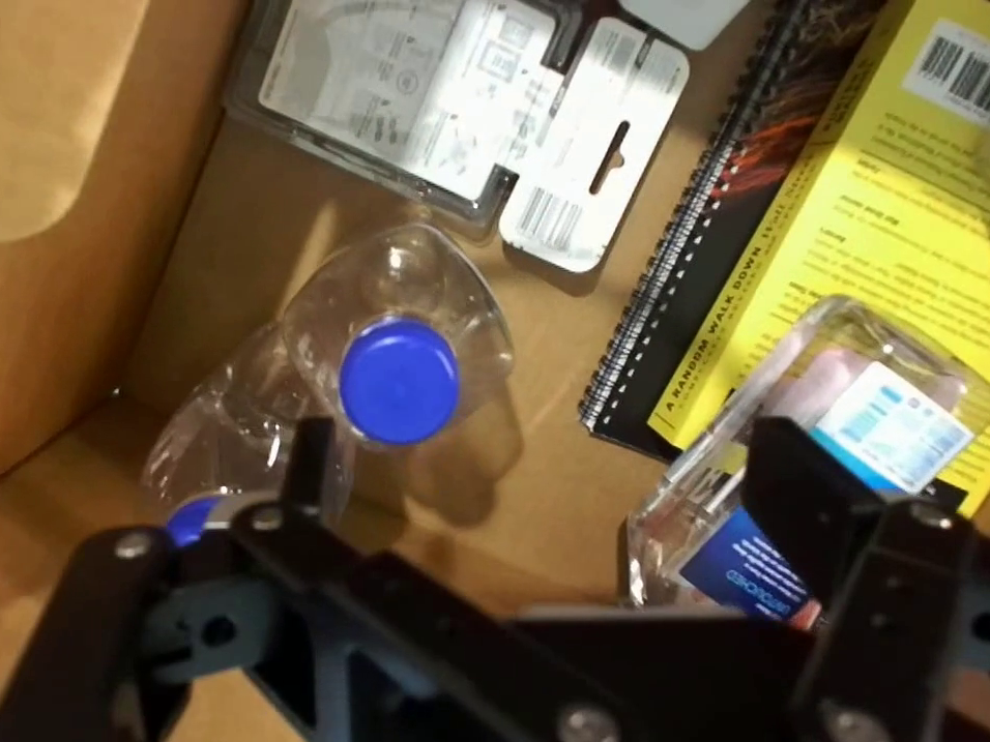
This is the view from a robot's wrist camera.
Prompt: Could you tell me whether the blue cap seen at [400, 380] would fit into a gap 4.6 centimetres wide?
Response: yes

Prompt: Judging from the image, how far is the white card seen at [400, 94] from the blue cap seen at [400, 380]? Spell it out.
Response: eighteen centimetres

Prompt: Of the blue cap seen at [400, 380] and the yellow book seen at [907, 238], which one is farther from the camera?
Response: the yellow book

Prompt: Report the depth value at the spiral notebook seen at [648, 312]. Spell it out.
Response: thirty-six centimetres

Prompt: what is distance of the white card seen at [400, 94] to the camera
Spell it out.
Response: thirty-two centimetres

